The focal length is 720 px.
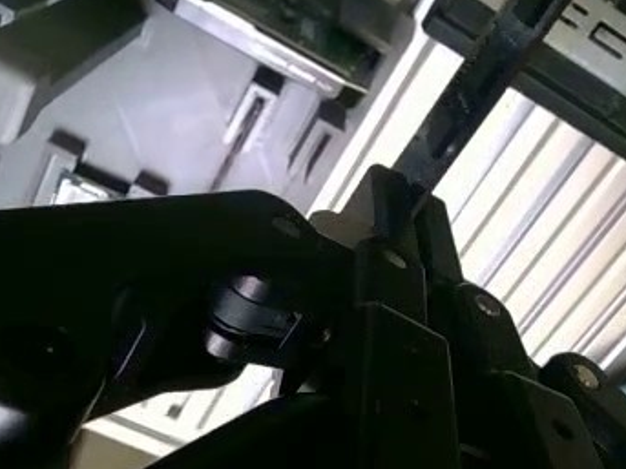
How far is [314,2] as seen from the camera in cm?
33.3

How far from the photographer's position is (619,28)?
0.181 m

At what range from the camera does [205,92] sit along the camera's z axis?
1.206 feet

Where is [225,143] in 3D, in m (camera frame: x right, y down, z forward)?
(-0.045, -0.047, 0.380)

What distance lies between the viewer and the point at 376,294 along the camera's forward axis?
10.3 cm

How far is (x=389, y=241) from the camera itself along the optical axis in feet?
0.404

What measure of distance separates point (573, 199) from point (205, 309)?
327 mm

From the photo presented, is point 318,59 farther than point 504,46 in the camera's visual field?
Yes

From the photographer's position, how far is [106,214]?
0.321 ft

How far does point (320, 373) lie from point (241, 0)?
0.220m

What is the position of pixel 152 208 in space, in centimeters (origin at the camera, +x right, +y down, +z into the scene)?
(-2.2, -0.4, 10.3)

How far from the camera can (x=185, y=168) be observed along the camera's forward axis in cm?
38.9

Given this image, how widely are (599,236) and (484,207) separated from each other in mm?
69

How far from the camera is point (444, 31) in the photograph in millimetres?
221

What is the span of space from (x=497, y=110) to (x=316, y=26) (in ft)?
0.373

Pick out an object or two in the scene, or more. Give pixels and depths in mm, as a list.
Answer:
- ram (493, 57): 141 mm

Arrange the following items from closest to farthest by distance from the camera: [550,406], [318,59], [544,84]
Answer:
[550,406] → [544,84] → [318,59]

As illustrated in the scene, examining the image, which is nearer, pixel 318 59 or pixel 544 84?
pixel 544 84
